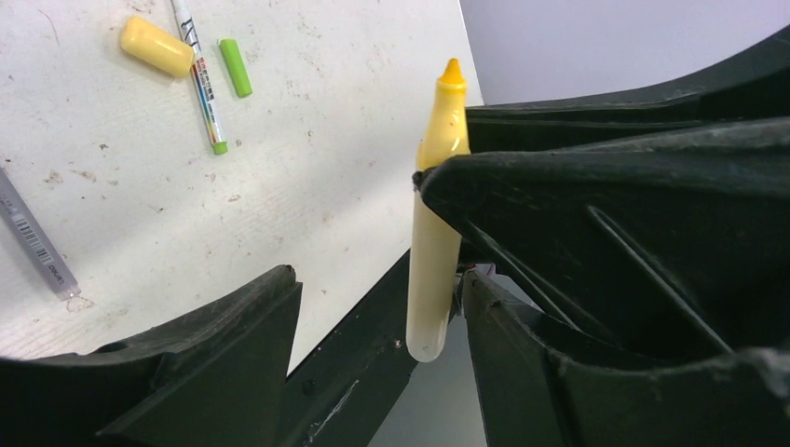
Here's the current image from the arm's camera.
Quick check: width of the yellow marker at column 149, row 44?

To fit around the yellow marker at column 149, row 44, the fingers should spread 2.3 cm.

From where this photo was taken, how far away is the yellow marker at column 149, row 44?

From the viewpoint of this photo, the yellow marker at column 149, row 44 is 25.4 cm away.

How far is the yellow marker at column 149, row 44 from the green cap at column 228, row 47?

The actual distance between the yellow marker at column 149, row 44 and the green cap at column 228, row 47 is close to 6.5 cm.

